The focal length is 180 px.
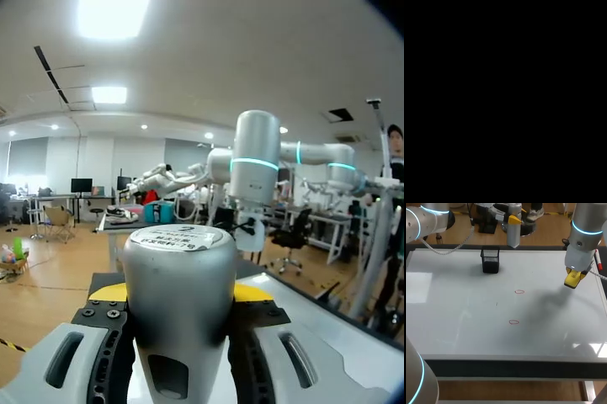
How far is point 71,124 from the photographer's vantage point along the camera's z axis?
3.091 meters

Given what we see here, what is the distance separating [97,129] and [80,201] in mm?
2014

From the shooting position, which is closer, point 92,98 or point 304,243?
point 304,243

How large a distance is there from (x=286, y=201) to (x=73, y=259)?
510.0 cm

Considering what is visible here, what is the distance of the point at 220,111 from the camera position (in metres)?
3.379

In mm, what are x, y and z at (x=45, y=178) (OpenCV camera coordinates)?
(-4220, -718, 3451)

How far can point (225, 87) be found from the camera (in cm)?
235.6

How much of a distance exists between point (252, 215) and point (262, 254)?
286.4 centimetres

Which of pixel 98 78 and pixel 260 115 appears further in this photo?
pixel 98 78

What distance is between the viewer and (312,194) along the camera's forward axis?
11.552ft

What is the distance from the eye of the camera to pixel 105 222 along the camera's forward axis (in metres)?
1.365

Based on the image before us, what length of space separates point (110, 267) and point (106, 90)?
105.29 inches

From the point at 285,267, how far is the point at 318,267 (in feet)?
2.151

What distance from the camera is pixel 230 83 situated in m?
2.229

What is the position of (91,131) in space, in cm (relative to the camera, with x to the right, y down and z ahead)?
(-287.7, -194.0, 379.6)

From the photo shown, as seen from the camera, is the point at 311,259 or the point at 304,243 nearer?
the point at 304,243

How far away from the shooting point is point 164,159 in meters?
4.992

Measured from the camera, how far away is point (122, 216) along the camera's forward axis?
4.663 feet

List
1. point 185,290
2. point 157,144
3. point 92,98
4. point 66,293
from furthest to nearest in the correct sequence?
point 157,144, point 92,98, point 66,293, point 185,290

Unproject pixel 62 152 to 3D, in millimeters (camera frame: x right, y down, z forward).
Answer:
(-3765, -1416, 3655)

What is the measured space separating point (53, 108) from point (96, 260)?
3050mm

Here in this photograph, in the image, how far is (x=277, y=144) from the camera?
0.326 metres

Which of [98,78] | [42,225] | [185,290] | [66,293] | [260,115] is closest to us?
[185,290]
